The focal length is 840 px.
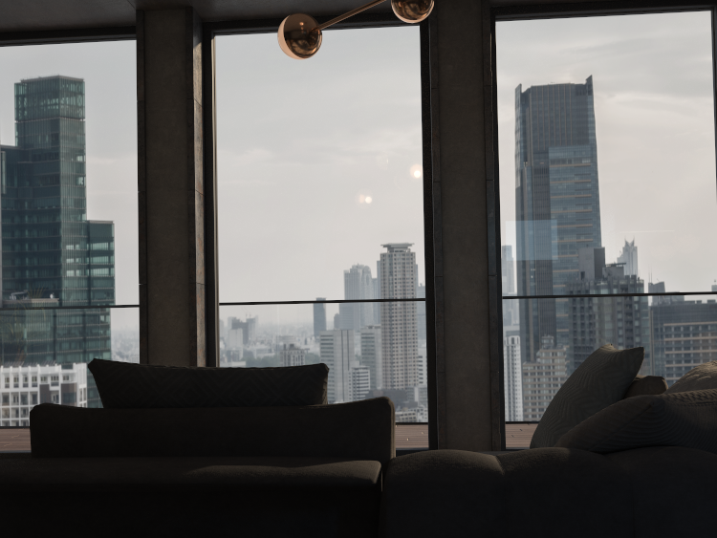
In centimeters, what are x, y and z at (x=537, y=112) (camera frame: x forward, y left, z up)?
(566, -118, 103)

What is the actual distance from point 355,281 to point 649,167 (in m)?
2.06

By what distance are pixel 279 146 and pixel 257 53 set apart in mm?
664

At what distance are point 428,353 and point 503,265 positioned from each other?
0.76m

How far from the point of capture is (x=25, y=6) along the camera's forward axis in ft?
18.1

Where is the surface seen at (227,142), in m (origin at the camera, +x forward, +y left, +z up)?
(5.80, 0.90, 0.86)

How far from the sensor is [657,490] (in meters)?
1.43

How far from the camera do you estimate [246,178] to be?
227 inches

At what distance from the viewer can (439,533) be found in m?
1.43

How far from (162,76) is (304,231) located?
1.37 meters

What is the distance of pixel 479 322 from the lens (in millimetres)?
5306

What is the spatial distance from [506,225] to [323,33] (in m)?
1.79

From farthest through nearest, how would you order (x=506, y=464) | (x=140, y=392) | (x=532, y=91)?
(x=532, y=91), (x=140, y=392), (x=506, y=464)

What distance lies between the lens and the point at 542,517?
1.43 meters

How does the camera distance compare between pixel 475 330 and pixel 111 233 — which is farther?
pixel 111 233

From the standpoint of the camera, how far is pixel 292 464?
5.17 ft

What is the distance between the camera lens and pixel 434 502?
4.75 feet

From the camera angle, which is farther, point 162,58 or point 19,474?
point 162,58

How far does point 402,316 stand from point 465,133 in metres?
1.25

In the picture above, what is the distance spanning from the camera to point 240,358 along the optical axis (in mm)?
5670

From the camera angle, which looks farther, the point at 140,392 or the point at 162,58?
the point at 162,58

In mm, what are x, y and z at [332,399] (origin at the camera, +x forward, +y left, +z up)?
(5601, 176, -876)

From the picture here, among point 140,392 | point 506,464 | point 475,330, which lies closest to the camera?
point 506,464
